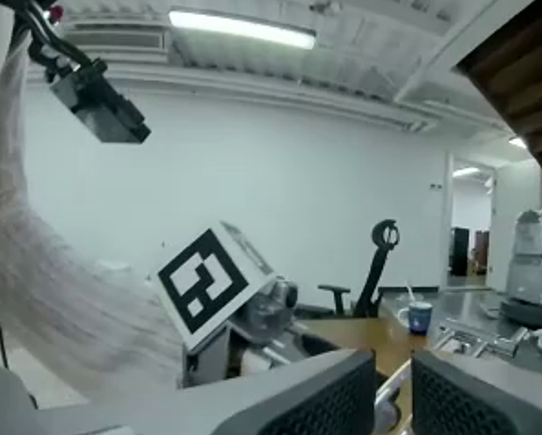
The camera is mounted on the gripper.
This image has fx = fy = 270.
Compared with pixel <395, 42>, is pixel <185, 123> closer to the camera? Answer yes or no.
Answer: no
distance camera pixel <291, 127>
Measure in m. Tell me briefly.
Answer: The distance between the lens and pixel <291, 127> is 3.26 m.
Find the distance between pixel <426, 245> and the camera. Measure in m. Tell me briefly.
Answer: Looking through the camera, pixel <426, 245> is about 3.18 m away.
